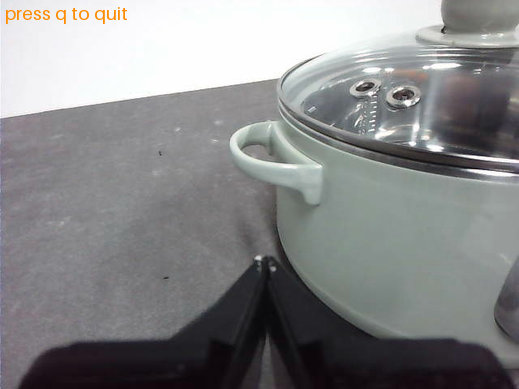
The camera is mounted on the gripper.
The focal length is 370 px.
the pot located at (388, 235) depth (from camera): 183 millimetres
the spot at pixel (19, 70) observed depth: 652 millimetres
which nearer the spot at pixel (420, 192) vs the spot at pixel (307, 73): The spot at pixel (420, 192)
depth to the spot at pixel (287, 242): 270 millimetres
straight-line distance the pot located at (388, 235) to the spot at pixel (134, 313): 200 millimetres
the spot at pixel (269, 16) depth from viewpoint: 728 millimetres
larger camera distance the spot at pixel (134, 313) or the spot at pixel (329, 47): The spot at pixel (329, 47)
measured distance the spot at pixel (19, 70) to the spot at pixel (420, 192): 734 millimetres
